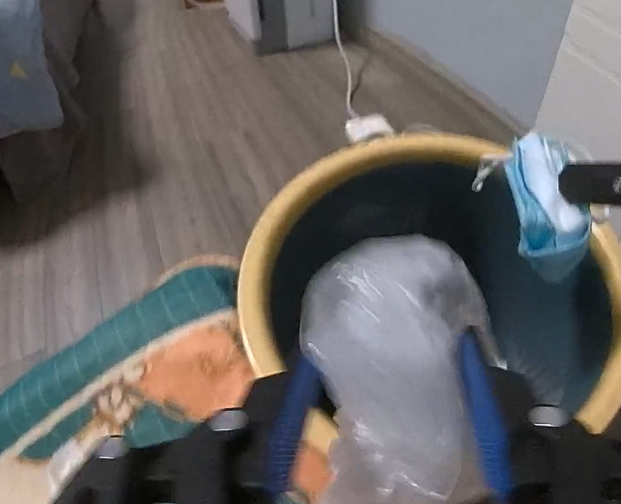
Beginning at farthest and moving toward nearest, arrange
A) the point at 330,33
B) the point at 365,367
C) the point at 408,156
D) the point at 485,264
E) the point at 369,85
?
the point at 330,33, the point at 369,85, the point at 485,264, the point at 408,156, the point at 365,367

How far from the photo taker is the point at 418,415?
111 millimetres

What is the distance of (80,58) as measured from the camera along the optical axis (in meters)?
1.177

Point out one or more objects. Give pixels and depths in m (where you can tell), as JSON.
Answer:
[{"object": "crumpled clear plastic bag", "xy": [397, 334]}, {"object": "round bin", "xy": [285, 228], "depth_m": 0.270}]

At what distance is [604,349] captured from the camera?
0.660ft

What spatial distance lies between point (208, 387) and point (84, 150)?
2.631 feet

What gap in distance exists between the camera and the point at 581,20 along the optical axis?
0.280 meters

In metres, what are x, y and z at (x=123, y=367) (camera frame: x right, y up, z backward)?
(-0.120, -0.071, -0.229)

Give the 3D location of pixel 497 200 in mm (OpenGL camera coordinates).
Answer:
(152, 42, -306)

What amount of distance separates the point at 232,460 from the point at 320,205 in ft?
0.761

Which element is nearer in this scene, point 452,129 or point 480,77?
point 480,77

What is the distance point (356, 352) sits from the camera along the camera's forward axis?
0.117 meters

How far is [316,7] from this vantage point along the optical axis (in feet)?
3.029

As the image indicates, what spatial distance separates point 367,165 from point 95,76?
1151 mm

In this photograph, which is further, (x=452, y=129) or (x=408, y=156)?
(x=452, y=129)

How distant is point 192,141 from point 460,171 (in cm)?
61.1

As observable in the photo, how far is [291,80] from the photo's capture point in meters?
0.885

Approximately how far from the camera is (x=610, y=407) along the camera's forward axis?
0.163 metres
